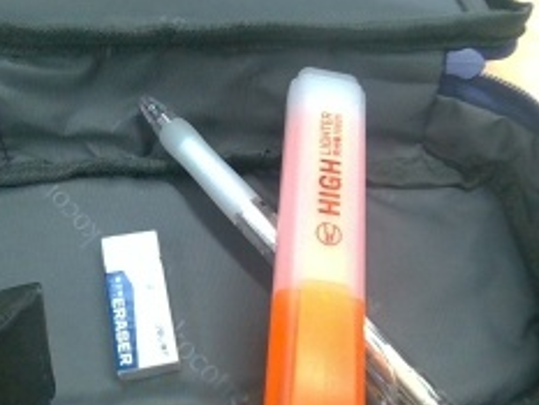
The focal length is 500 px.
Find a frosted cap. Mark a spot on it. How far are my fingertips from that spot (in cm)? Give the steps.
Where the fingertips would meet: at (290, 309), depth ≈ 11.2 cm
Frosted cap: at (320, 271), depth ≈ 13.2 cm
Ahead = object depth - fingertip depth = 13.2 - 11.2 = 2.0 cm
Right of the fingertips ≈ 0.9 cm
Down from the fingertips ≈ -0.8 cm
Distance = √(ahead² + right² + down²) = √(2.0² + 0.9² + (-0.8)²) = 2.3 cm
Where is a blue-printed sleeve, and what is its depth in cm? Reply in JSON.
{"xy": [139, 304], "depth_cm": 14.6}
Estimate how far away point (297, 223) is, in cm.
13.8
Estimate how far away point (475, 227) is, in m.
0.17
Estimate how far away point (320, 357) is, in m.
0.12
